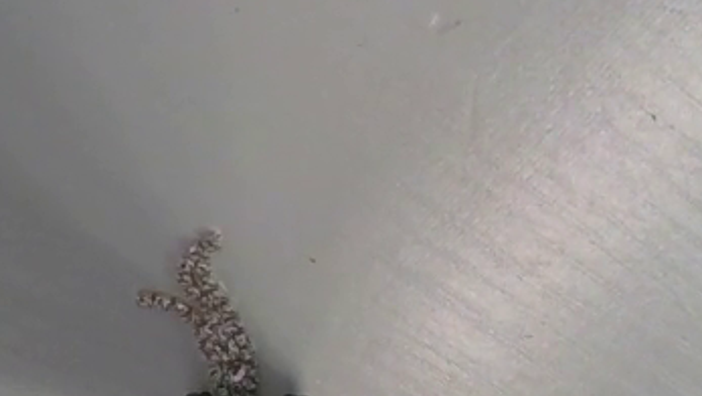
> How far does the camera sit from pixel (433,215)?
Roughly 13.2 cm
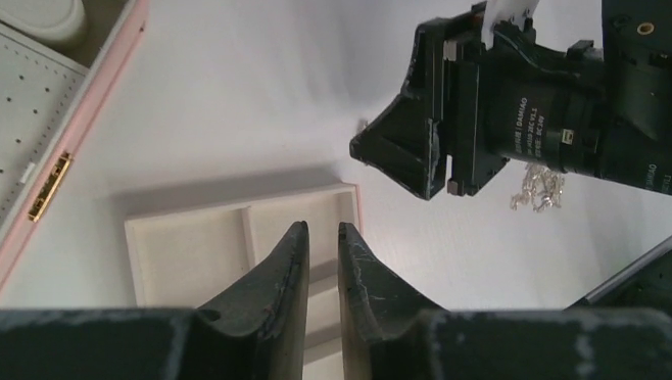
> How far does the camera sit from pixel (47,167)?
Roughly 21.3 cm
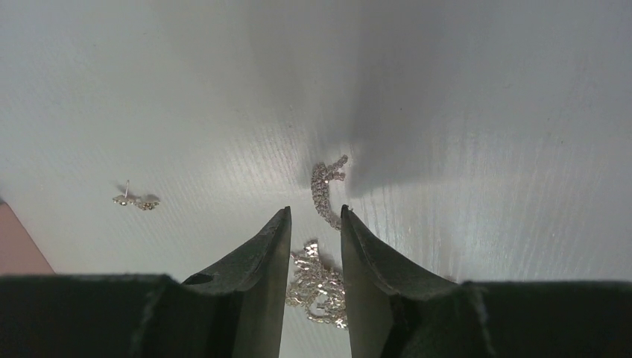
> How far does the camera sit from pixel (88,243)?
Roughly 22.3 cm
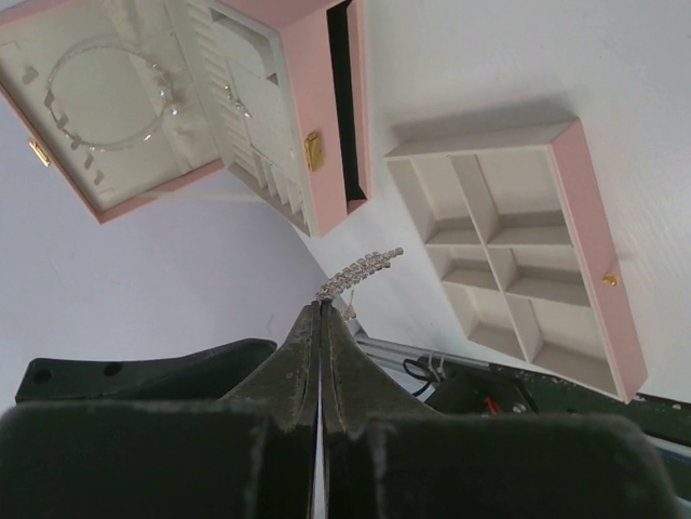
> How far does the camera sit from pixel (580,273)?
Roughly 34.4 cm
